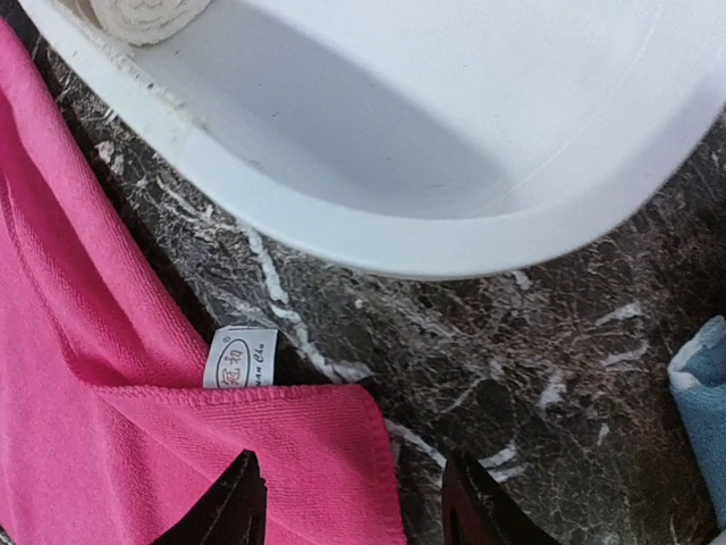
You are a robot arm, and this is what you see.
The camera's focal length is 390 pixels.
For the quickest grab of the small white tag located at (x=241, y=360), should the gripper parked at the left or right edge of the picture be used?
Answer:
left
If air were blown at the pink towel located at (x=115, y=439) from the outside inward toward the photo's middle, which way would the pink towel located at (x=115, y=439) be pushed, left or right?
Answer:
right
